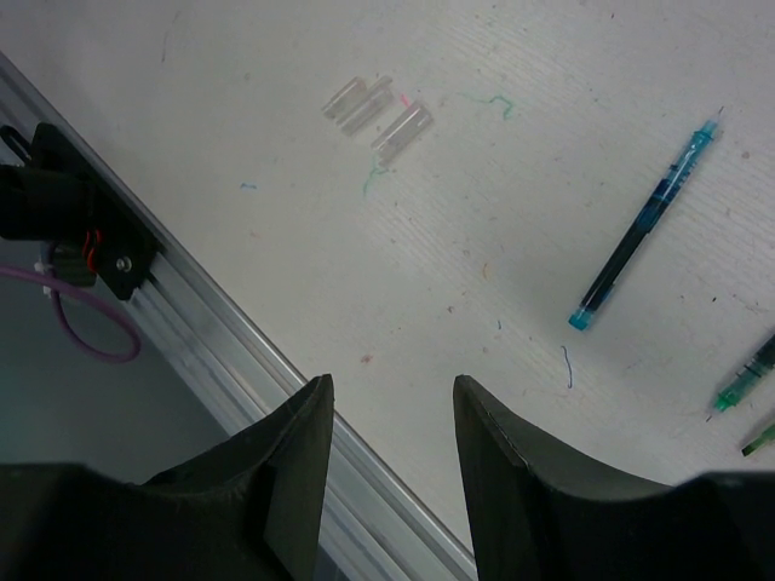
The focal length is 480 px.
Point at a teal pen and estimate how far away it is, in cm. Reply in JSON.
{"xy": [639, 236], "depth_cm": 23.4}
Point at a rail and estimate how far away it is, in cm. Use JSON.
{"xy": [242, 351], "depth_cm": 37.4}
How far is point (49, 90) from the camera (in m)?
0.470
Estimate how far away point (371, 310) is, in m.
0.320
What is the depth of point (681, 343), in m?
0.237
